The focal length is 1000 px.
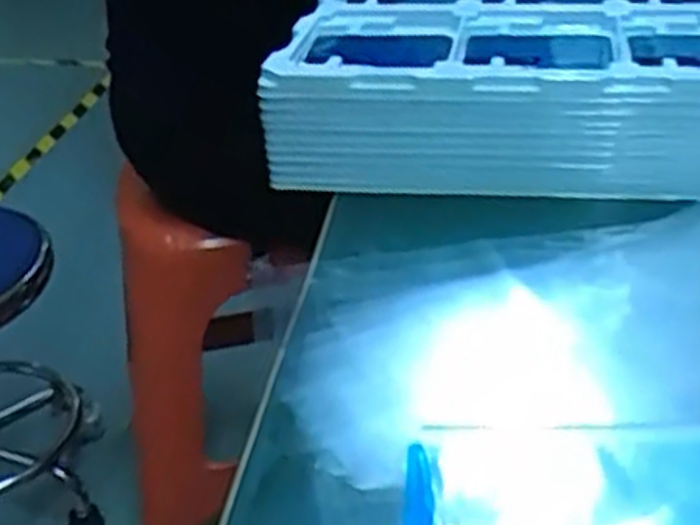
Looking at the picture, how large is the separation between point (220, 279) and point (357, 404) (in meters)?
0.69

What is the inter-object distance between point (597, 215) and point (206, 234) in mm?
636

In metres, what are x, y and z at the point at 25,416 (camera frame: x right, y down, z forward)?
(-0.462, 0.220, 1.461)

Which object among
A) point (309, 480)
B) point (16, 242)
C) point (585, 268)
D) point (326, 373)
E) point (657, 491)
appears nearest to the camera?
point (657, 491)

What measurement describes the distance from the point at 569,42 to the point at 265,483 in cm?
37.3

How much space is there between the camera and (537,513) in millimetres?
309

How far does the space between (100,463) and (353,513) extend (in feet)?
3.86

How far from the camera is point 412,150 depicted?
57.8cm

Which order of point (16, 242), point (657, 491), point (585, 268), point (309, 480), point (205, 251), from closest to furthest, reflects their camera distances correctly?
point (657, 491)
point (309, 480)
point (585, 268)
point (205, 251)
point (16, 242)

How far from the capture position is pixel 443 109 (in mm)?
562

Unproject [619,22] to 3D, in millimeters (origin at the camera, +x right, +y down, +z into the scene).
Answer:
(167, -149, 613)

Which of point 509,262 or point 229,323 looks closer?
point 509,262

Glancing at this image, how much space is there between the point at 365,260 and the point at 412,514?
8.17 inches

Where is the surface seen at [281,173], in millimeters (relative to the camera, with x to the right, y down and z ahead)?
(-41, -54, 608)

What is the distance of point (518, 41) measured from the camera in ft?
2.03

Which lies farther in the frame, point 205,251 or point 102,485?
point 102,485

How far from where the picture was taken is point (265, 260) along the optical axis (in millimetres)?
1162

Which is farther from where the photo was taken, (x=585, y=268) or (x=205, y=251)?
(x=205, y=251)

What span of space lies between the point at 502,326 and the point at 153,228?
73.2 centimetres

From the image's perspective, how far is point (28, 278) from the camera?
1264 mm

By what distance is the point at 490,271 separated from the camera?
514mm

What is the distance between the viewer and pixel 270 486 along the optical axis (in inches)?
15.39

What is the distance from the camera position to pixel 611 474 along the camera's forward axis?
32.0cm
